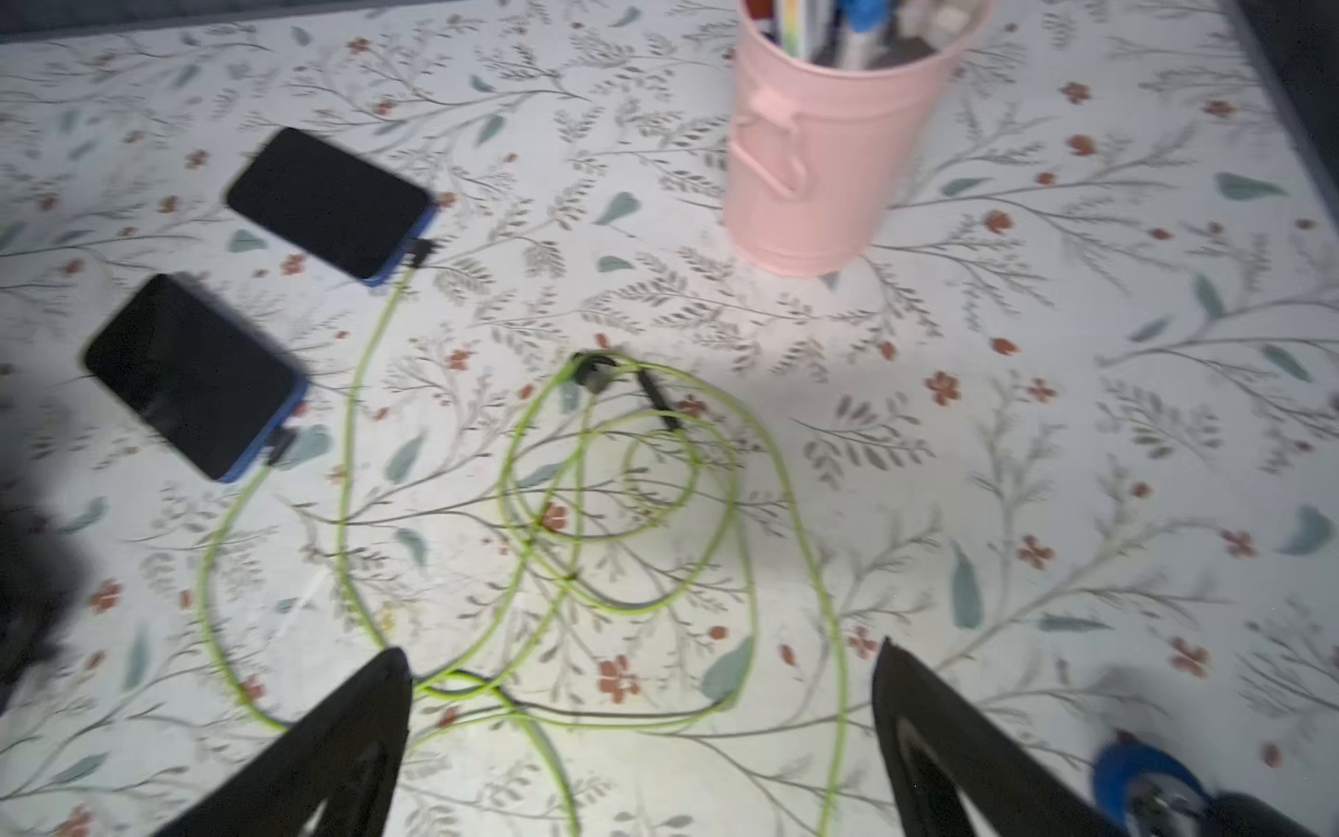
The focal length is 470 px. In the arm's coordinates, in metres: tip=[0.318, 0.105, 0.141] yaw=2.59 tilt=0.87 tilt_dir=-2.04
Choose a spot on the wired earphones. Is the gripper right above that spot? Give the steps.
Wired earphones: at (638, 609)
Going straight down, the gripper lands at: (678, 650)
Gap right in the picture ≈ -0.019 m
Gap up in the picture ≈ 0.015 m
Picture right, in the arm's axes = (cos(yaw), sin(yaw)) = (cos(2.59), sin(2.59)) = (-0.852, 0.524)
Picture up, in the arm's axes = (-sin(yaw), cos(yaw)) = (-0.524, -0.852)
Move = gap right * picture right + gap up * picture up = -0.019 * (-0.852, 0.524) + 0.015 * (-0.524, -0.852) = (0.008, -0.023) m
Target = tip + move = (0.318, 0.105) + (0.008, -0.023) = (0.326, 0.082) m
Distance to move = sqrt(0.008^2 + (-0.023)^2) = 0.024 m
Lined up (within 0.02 m)? 0.024 >= 0.02, so no
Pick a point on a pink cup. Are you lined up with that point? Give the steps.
Pink cup: at (818, 182)
Going straight down, the gripper lands at: (678, 650)
Gap right in the picture ≈ 0.065 m
Gap up in the picture ≈ 0.173 m
Picture right, in the arm's axes = (cos(yaw), sin(yaw)) = (cos(2.59), sin(2.59)) = (-0.852, 0.524)
Picture up, in the arm's axes = (-sin(yaw), cos(yaw)) = (-0.524, -0.852)
Move = gap right * picture right + gap up * picture up = 0.065 * (-0.852, 0.524) + 0.173 * (-0.524, -0.852) = (-0.146, -0.113) m
Target = tip + move = (0.318, 0.105) + (-0.146, -0.113) = (0.172, -0.008) m
Distance to move = sqrt((-0.146)^2 + (-0.113)^2) = 0.185 m
Lined up (within 0.02 m)? 0.185 >= 0.02, so no
